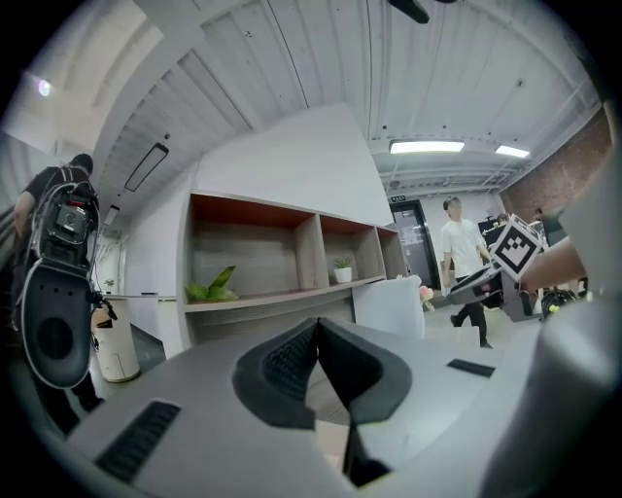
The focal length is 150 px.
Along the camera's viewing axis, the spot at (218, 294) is 0.264 m out.
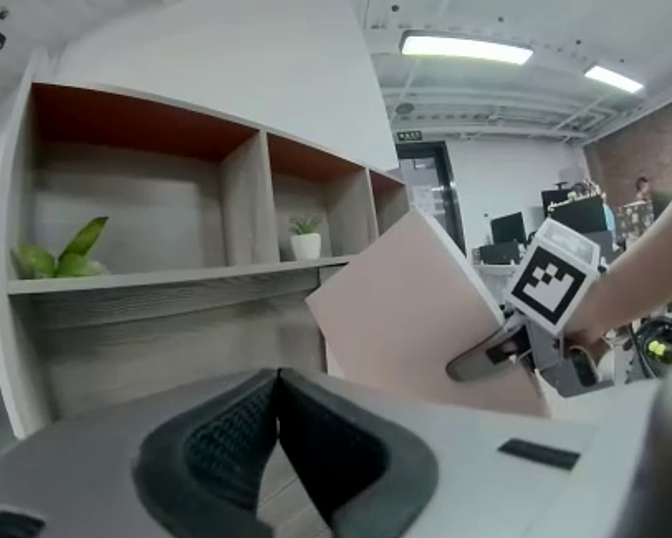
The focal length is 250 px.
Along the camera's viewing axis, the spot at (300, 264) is 0.380 m out.
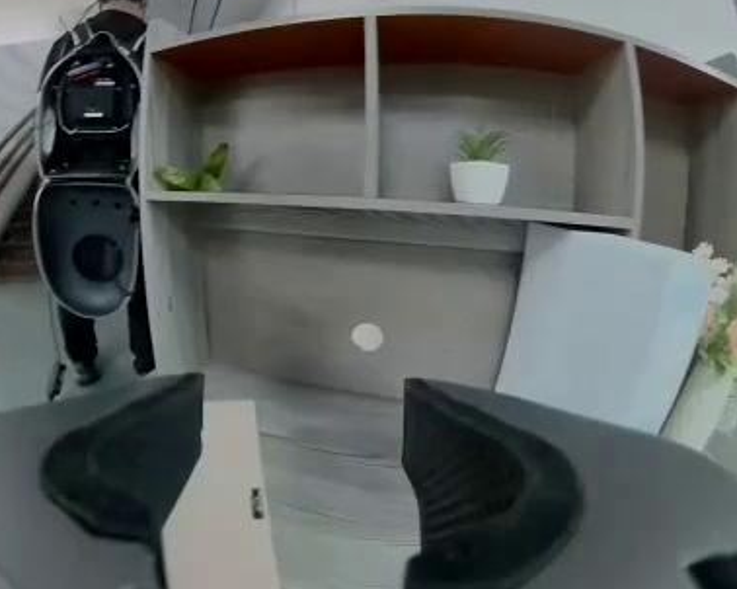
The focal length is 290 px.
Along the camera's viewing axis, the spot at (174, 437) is 0.070 m out.
